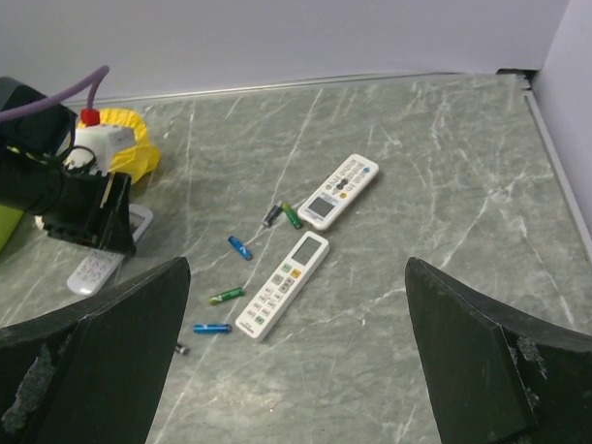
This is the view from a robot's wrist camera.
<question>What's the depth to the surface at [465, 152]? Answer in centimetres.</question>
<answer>54.6 cm</answer>
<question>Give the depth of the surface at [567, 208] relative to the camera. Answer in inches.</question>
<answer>18.5 in</answer>
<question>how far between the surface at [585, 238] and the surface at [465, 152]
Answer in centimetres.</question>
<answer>18.9 cm</answer>
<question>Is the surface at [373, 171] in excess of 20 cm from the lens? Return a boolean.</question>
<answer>True</answer>
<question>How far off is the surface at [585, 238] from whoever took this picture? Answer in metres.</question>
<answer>0.447 m</answer>
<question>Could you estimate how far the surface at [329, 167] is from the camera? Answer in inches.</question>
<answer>22.7 in</answer>
